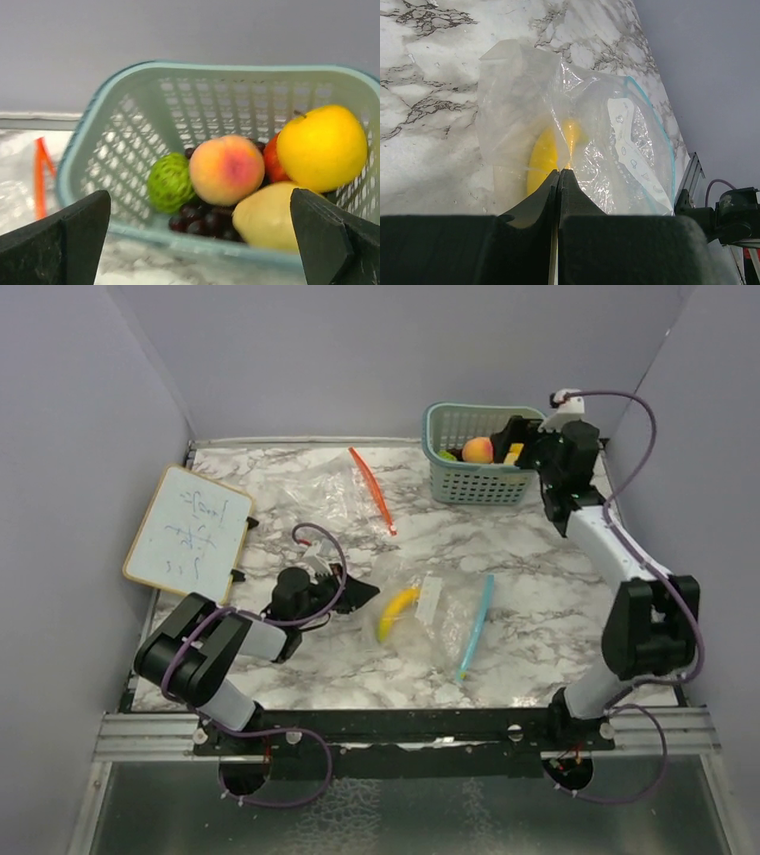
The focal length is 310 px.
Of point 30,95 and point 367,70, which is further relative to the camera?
point 30,95

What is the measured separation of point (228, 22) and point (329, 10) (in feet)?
0.37

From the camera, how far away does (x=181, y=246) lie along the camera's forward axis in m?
0.23

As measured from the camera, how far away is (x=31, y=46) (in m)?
0.47

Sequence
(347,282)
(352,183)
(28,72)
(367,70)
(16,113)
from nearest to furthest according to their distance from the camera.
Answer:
(347,282) < (352,183) < (367,70) < (28,72) < (16,113)

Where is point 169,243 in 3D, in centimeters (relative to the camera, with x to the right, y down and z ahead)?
(-1.6, 7.7, 23.2)

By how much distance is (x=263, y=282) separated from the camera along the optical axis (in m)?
0.35

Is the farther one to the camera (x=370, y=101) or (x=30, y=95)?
(x=30, y=95)

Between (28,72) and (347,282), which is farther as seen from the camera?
(28,72)

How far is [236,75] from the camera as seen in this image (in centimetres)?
32.5

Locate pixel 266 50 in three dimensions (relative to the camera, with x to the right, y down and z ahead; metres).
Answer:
(0.096, -0.115, 0.379)

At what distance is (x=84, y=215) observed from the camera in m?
0.12

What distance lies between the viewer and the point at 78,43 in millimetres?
443

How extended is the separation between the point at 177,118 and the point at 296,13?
0.19 meters

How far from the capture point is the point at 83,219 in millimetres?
118

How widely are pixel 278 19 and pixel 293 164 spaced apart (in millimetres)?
174

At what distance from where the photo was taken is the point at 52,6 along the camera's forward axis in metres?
0.40

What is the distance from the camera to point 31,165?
549mm

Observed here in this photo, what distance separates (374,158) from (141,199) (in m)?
0.27

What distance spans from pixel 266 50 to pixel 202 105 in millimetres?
107

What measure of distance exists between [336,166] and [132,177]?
0.24 meters

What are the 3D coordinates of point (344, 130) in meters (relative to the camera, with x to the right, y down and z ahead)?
(0.129, -0.010, 0.247)

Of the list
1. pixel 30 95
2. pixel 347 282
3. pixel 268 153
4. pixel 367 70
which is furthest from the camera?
pixel 30 95
